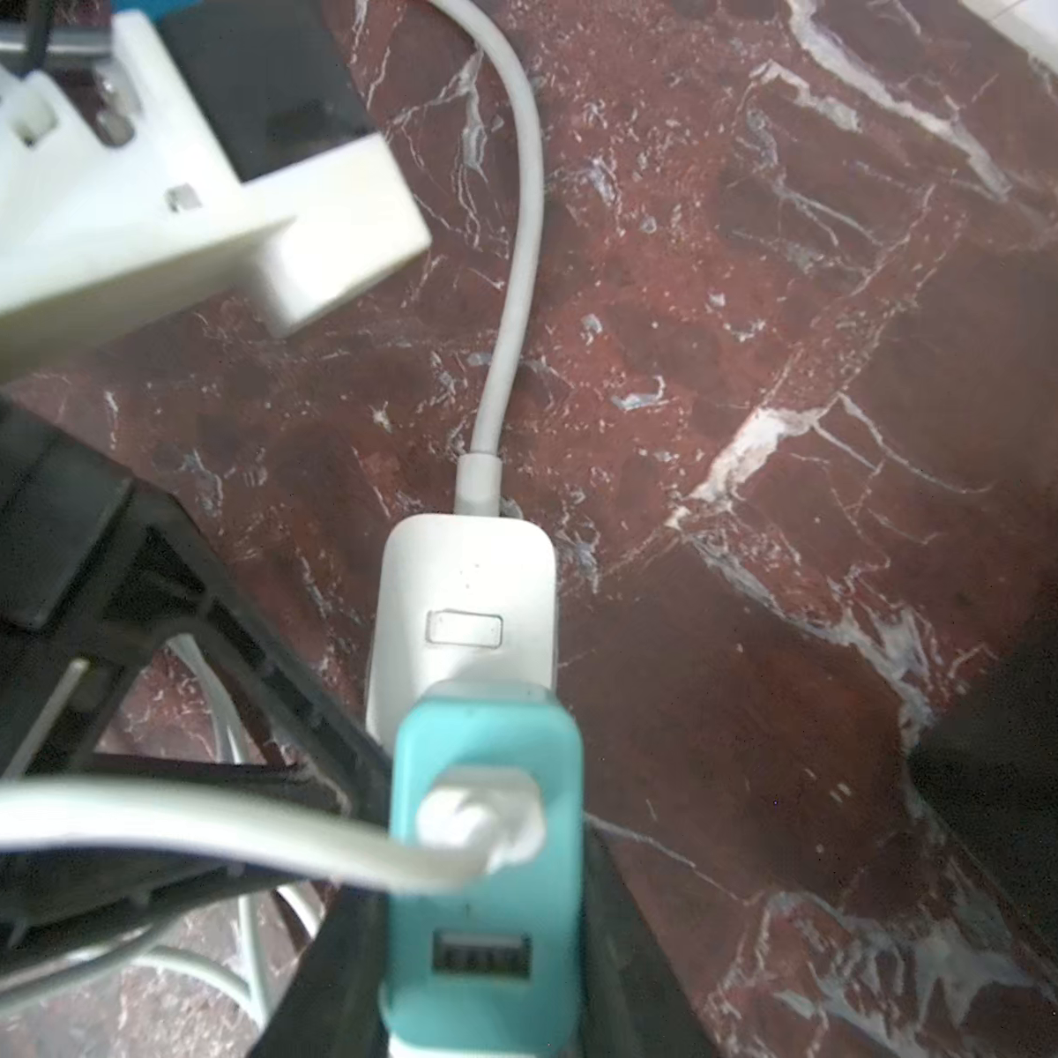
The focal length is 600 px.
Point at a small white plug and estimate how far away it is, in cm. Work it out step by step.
Position in the image: (482, 806)
Endpoints: (416, 818), (544, 818)
Size in pixels = 544 - 416 = 128 px
Physical size ≈ 1.6 cm
Distance from the camera = focal length · physical size / size in pixels = 600 · 1.6 / 128 = 7.5 cm
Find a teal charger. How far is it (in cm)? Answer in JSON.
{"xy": [482, 949], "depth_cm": 7.5}
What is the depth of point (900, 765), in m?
0.145
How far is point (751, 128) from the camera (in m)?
0.191
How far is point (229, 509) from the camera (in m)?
0.169
